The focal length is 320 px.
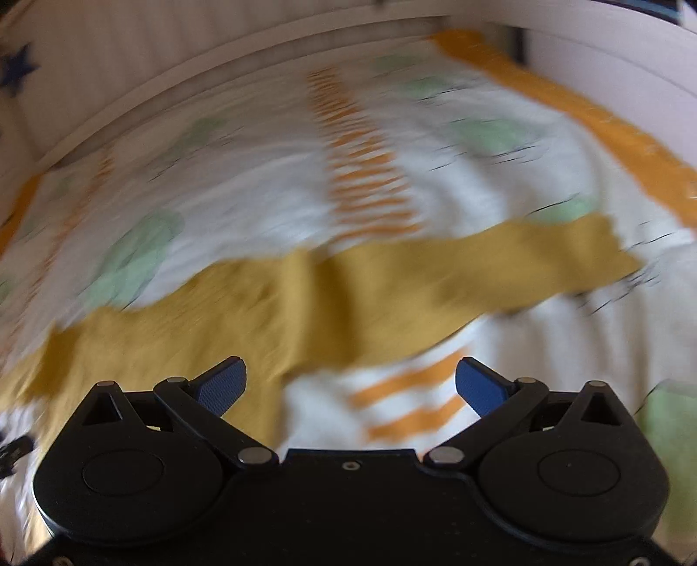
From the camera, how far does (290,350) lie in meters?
0.239

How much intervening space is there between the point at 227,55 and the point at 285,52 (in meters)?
0.189

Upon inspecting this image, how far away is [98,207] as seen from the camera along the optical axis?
0.642 m

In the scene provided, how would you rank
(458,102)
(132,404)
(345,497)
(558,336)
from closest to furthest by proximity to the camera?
(345,497) < (132,404) < (558,336) < (458,102)

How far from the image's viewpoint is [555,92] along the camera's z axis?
441 millimetres

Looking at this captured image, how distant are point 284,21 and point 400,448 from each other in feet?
3.696

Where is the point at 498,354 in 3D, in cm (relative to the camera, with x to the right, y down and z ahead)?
(8.7, 4.1, 17.8)

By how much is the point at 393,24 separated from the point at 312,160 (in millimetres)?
771

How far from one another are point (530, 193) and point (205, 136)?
2.453 ft

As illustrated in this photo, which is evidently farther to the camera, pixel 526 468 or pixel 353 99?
pixel 353 99

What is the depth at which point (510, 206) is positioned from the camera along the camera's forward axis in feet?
0.973

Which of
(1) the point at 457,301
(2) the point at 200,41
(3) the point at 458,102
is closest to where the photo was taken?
(1) the point at 457,301

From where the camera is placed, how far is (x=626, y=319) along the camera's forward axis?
0.182 m

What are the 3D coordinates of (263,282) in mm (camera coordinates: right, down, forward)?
(-88, -4, 310)

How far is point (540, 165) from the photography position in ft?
1.110

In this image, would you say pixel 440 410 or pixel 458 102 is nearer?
pixel 440 410

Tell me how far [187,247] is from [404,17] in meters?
0.953

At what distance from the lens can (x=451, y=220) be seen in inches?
12.13

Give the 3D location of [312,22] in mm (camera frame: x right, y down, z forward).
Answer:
(-122, -808, 747)

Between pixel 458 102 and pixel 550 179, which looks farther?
pixel 458 102

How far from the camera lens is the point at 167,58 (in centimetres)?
75.0

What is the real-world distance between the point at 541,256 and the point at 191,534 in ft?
0.888

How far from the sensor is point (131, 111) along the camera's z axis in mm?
841
